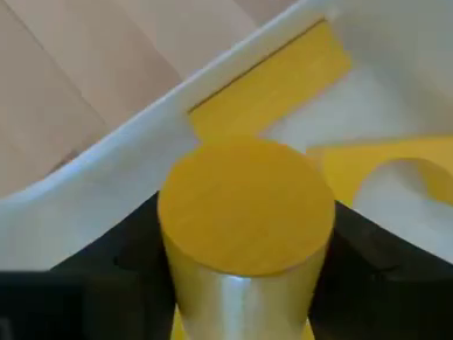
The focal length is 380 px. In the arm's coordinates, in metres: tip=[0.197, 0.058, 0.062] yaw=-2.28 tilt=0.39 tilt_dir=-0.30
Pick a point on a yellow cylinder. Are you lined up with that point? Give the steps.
Yellow cylinder: at (246, 199)
Spot straight below the gripper: (234, 195)
Error right in the picture ≈ 0.005 m
Error up in the picture ≈ 0.007 m
Picture right, in the arm's axes = (cos(yaw), sin(yaw)) = (cos(-2.28), sin(-2.28)) = (-0.651, -0.759)
Picture up, in the arm's axes = (-sin(yaw), cos(yaw)) = (0.759, -0.651)
Move = error right × picture right + error up × picture up = 0.005 × (-0.651, -0.759) + 0.007 × (0.759, -0.651) = (0.002, -0.008) m
New position = tip + move = (0.197, 0.058) + (0.002, -0.008) = (0.199, 0.050) m
Length of the move = √(0.002² + (-0.008)²) = 0.008 m
Lined up (within 0.02 m)? 0.008 < 0.02, so yes
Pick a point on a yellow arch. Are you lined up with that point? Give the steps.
Yellow arch: at (448, 157)
Spot straight below the gripper: (234, 195)
Error right in the picture ≈ 0.084 m
Error up in the picture ≈ 0.008 m
Picture right, in the arm's axes = (cos(yaw), sin(yaw)) = (cos(-2.28), sin(-2.28)) = (-0.651, -0.759)
Picture up, in the arm's axes = (-sin(yaw), cos(yaw)) = (0.759, -0.651)
Move = error right × picture right + error up × picture up = 0.084 × (-0.651, -0.759) + 0.008 × (0.759, -0.651) = (-0.049, -0.069) m
New position = tip + move = (0.197, 0.058) + (-0.049, -0.069) = (0.148, -0.011) m
Length of the move = √((-0.049)² + (-0.069)²) = 0.085 m
Lined up (within 0.02 m)? 0.085 ≥ 0.02, so no
